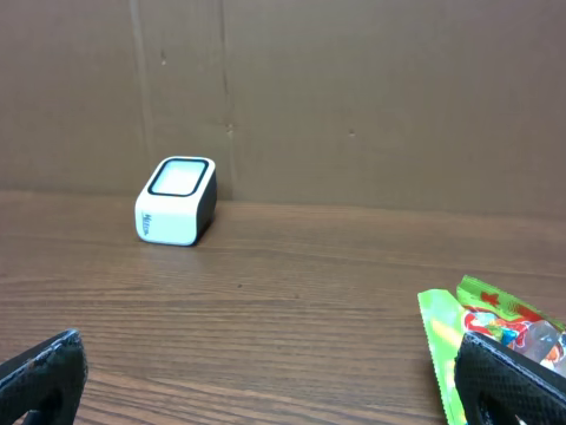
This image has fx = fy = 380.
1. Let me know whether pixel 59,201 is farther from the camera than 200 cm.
No.
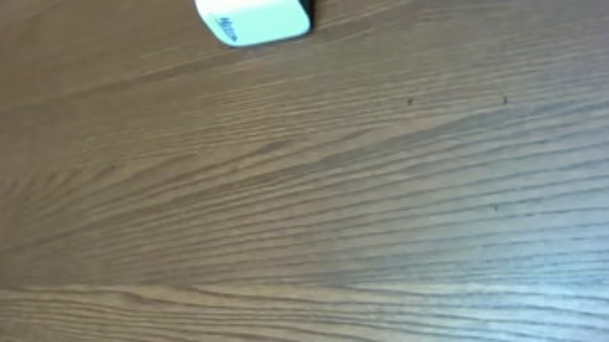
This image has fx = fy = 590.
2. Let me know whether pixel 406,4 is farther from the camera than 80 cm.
No.
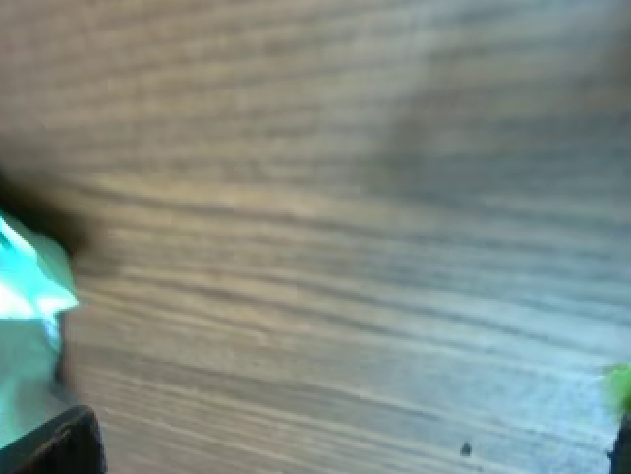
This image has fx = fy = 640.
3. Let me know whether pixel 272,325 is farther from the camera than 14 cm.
Yes.
